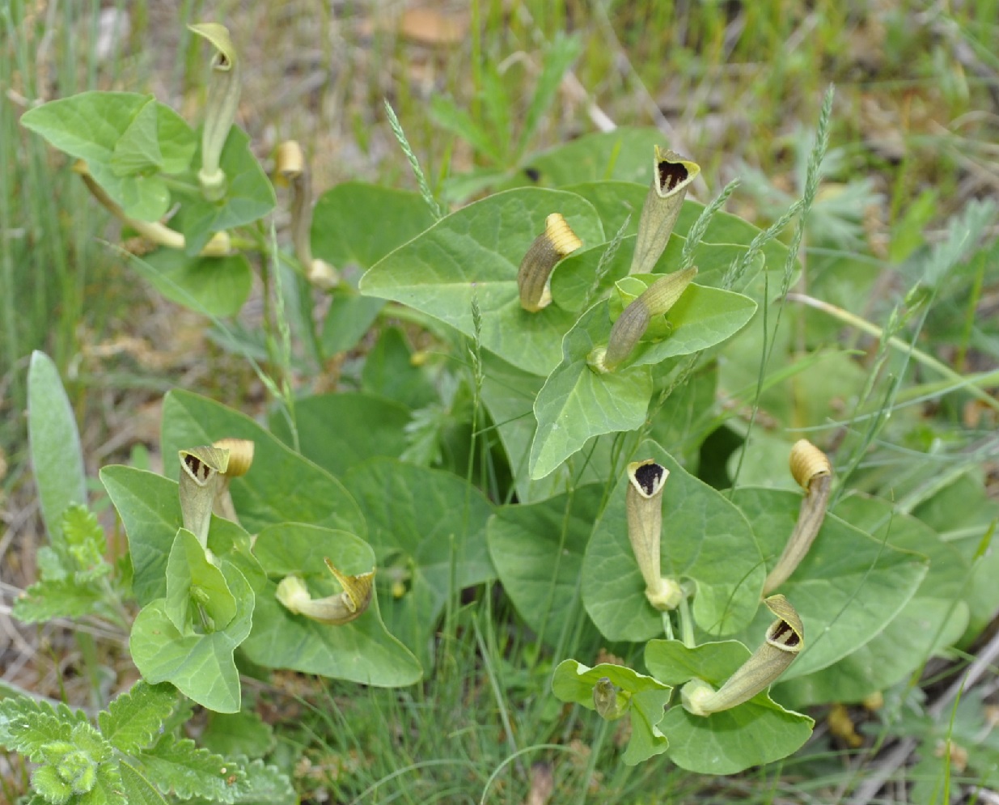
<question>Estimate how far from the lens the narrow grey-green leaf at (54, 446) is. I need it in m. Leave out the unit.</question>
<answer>0.343</answer>
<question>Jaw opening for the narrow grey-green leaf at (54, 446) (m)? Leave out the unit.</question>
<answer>0.011</answer>
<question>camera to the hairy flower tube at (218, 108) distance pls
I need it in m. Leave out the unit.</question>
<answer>0.320</answer>
